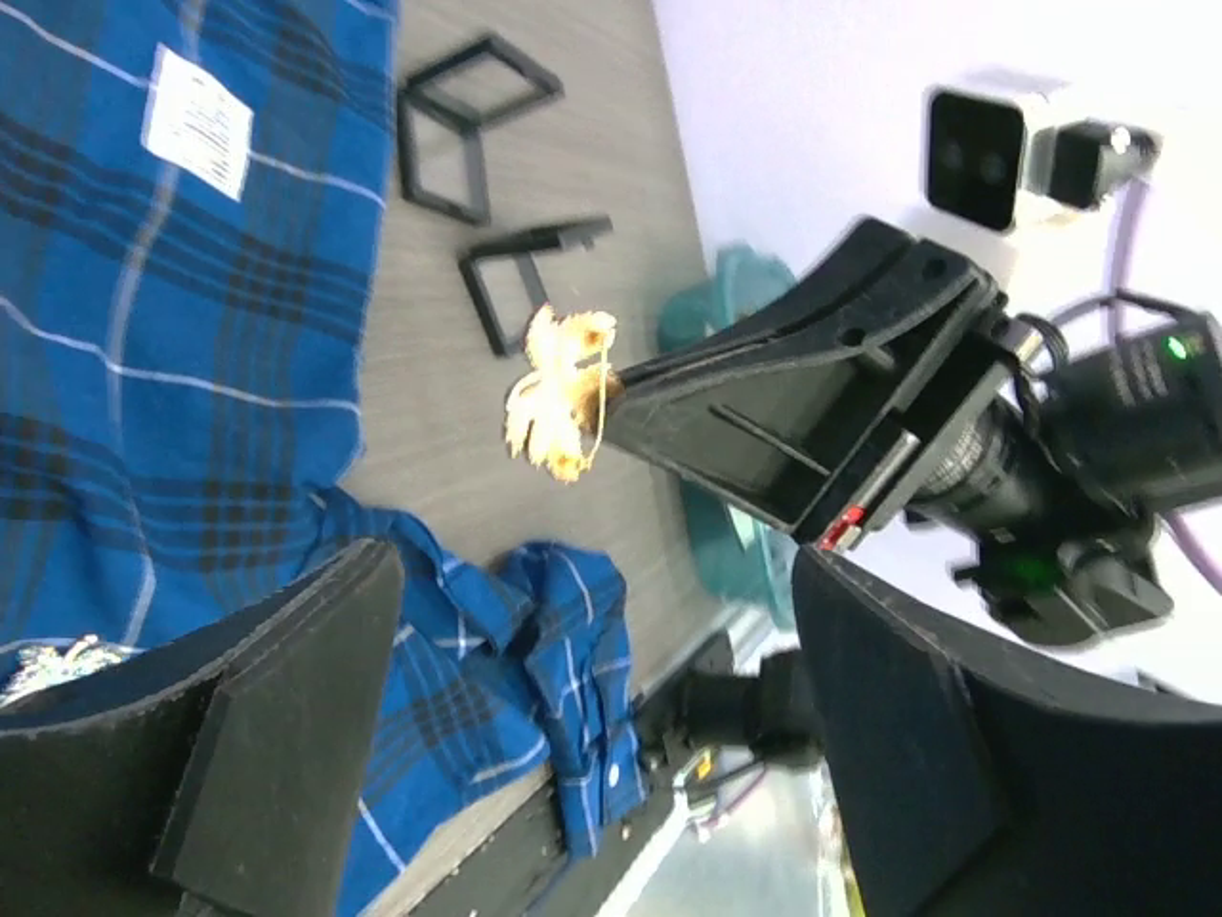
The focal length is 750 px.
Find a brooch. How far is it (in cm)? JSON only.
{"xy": [558, 398], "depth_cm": 20.1}
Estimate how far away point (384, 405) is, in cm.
40.9
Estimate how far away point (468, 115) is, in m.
0.483
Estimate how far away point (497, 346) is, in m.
0.492
